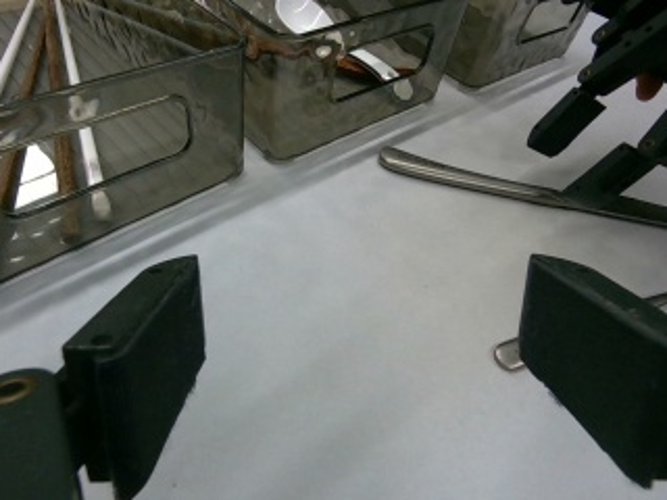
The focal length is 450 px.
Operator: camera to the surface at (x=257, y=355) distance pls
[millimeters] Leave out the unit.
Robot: 186
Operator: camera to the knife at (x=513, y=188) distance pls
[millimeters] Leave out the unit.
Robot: 274
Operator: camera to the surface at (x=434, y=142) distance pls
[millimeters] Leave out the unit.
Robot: 301
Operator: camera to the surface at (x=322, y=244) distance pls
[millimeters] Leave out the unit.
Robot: 229
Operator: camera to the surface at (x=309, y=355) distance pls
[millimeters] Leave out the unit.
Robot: 190
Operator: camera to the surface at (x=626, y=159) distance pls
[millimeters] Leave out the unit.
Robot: 233
